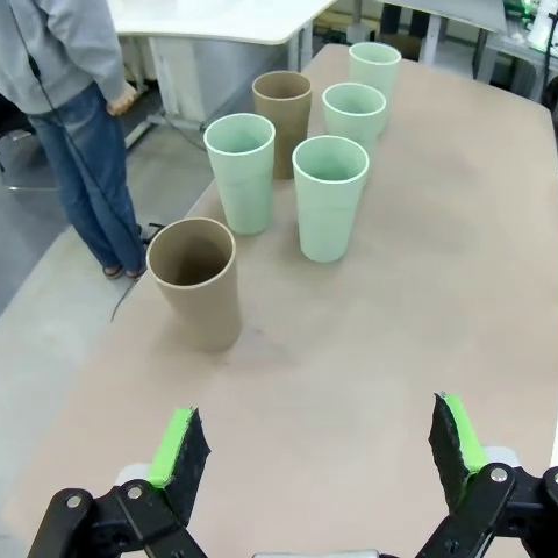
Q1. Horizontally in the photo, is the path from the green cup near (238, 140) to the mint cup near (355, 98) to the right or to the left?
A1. right

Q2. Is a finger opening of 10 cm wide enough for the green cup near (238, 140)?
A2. yes

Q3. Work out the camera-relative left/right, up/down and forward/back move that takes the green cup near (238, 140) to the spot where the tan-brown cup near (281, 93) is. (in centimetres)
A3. 5.9 cm to the right, 10.2 cm up and 6.5 cm forward

